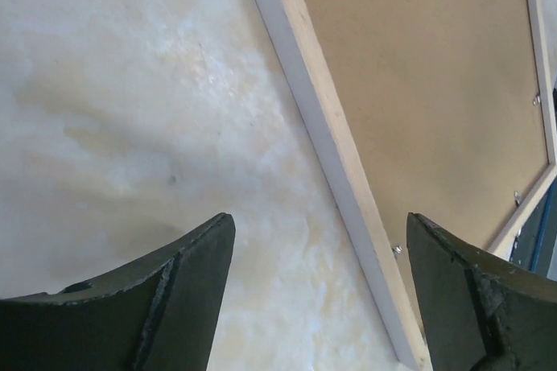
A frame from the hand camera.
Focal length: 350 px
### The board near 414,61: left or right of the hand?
right

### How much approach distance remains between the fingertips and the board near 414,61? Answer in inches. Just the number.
6.3

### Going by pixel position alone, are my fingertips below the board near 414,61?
yes

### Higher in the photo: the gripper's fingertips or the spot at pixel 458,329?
the gripper's fingertips

